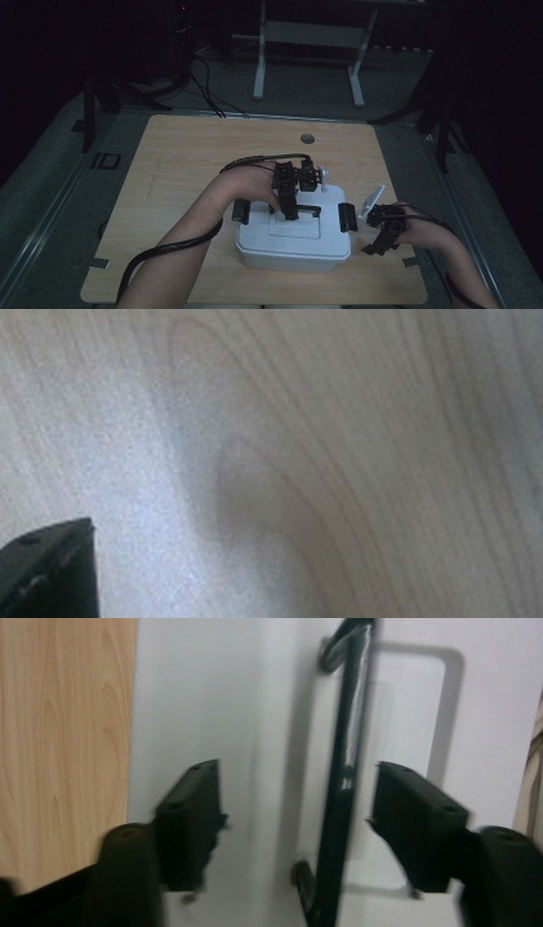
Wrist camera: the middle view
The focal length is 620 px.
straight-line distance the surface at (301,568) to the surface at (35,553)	3 inches.
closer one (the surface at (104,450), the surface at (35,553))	The surface at (35,553).
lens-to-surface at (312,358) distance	6 inches.
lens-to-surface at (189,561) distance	6 inches.
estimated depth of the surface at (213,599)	6 inches.
